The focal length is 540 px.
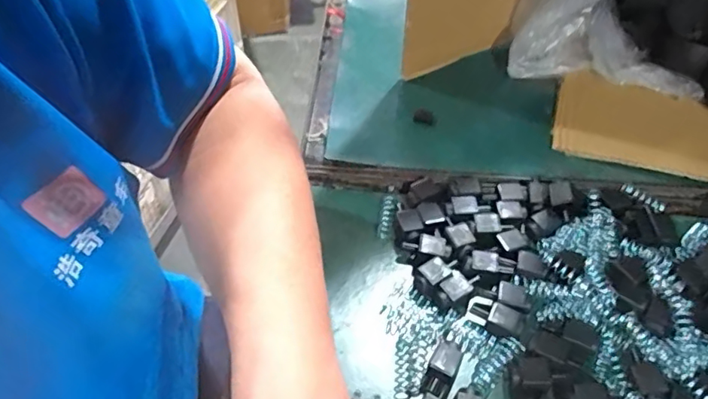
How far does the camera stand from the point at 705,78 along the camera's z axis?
53.7 cm

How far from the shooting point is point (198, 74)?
30.4 cm

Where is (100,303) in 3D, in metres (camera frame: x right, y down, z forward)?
(-0.124, 0.051, 0.270)

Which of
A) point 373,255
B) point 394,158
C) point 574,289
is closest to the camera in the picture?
point 574,289

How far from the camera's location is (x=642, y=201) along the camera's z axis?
17.50 inches

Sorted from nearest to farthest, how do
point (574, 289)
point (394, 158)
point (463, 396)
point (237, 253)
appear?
1. point (237, 253)
2. point (463, 396)
3. point (574, 289)
4. point (394, 158)

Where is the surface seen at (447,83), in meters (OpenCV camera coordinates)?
(0.102, -0.126, 0.582)

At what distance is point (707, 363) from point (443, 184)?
9.04 inches

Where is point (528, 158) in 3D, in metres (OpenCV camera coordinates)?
(0.165, -0.039, 0.499)

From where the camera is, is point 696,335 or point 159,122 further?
point 696,335

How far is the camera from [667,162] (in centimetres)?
48.1

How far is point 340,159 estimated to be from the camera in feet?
1.551

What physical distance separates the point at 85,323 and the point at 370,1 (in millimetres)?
520

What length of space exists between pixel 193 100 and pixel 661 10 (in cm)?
48.6

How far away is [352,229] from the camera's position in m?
0.434

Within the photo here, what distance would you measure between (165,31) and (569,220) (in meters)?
0.317

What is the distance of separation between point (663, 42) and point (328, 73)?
35.6 cm

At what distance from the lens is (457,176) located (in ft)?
1.509

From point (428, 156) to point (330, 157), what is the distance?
0.296 feet

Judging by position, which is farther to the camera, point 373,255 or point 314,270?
point 373,255

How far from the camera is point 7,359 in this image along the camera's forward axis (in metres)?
0.237

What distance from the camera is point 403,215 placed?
1.406 feet

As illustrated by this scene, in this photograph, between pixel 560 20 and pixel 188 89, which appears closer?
pixel 188 89
